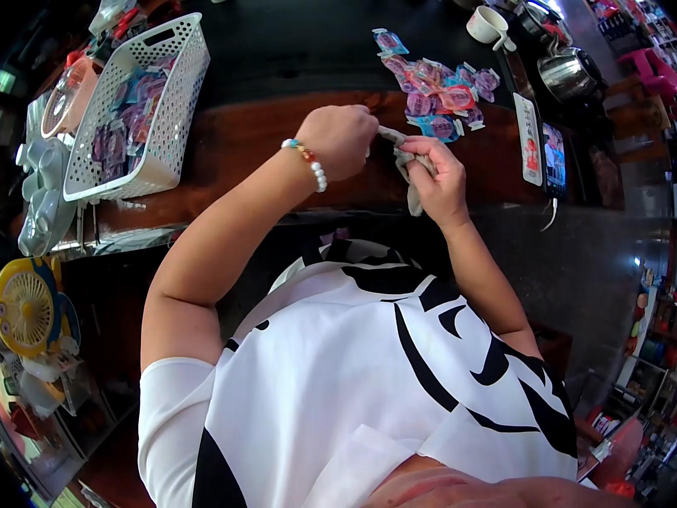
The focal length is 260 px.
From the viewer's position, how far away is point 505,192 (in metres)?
0.37

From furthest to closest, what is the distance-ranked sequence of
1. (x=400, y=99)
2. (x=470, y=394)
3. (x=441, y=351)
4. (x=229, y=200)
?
(x=400, y=99), (x=229, y=200), (x=441, y=351), (x=470, y=394)

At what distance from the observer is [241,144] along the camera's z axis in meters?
0.35

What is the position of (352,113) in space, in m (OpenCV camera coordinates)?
(0.013, -0.150, 0.250)

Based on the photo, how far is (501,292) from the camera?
309 millimetres

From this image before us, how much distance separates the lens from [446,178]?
0.29 meters

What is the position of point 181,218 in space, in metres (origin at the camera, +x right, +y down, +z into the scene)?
(-0.240, -0.055, 0.344)

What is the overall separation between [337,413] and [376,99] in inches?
15.96

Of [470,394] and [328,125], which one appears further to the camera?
[328,125]

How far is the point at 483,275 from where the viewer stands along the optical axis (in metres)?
0.32

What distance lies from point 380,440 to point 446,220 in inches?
10.58

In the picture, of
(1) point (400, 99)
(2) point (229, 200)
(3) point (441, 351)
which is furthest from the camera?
(1) point (400, 99)

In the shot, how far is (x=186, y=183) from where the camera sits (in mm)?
348

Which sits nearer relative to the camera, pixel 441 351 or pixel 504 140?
pixel 441 351

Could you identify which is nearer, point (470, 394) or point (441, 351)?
point (470, 394)

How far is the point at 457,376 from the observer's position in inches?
7.21

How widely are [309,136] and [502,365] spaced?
29.0 cm

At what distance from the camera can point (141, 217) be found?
0.33 meters

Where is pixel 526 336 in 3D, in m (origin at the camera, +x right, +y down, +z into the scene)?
(0.264, 0.116, 0.284)

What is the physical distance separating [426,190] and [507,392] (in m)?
0.24

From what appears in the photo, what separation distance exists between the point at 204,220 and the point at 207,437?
0.19 meters

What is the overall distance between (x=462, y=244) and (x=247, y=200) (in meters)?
0.27

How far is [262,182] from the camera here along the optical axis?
0.23m
